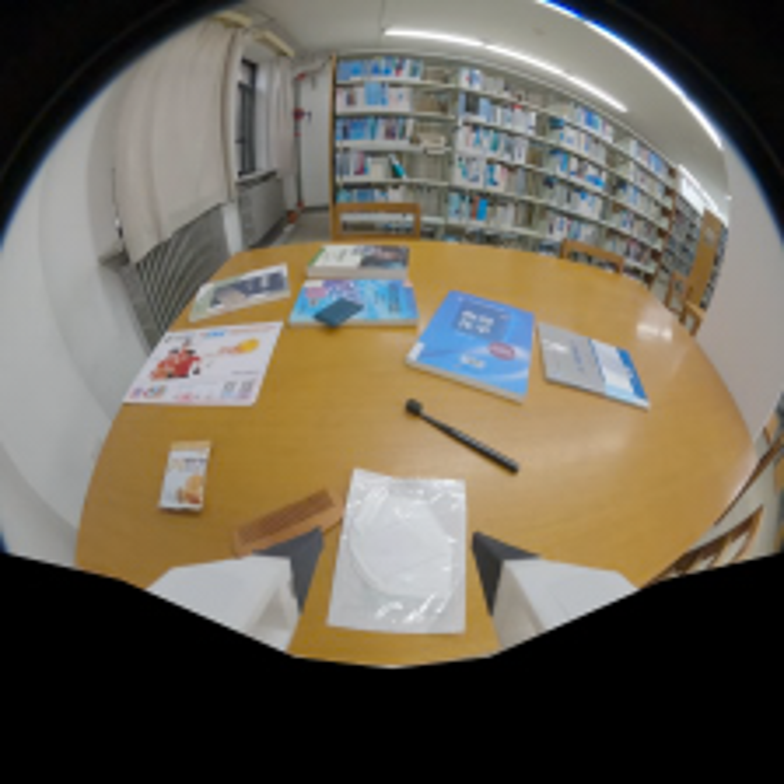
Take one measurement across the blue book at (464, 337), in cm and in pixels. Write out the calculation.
True size ≈ 19.9 cm
Edge pixels: (429, 325), (529, 359)
Size in pixels = √((529 - 429)² + (359 - 325)²) = 106 px
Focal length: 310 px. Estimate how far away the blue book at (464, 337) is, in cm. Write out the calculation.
Depth = focal length × true size / size in pixels = 310 × 19.9 / 106 = 58.2 cm
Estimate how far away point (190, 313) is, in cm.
60.9
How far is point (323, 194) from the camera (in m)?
3.767
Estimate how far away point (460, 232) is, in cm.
255.5
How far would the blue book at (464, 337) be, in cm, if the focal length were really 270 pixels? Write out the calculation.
Depth = focal length × true size / size in pixels = 270 × 19.9 / 106 = 50.7 cm
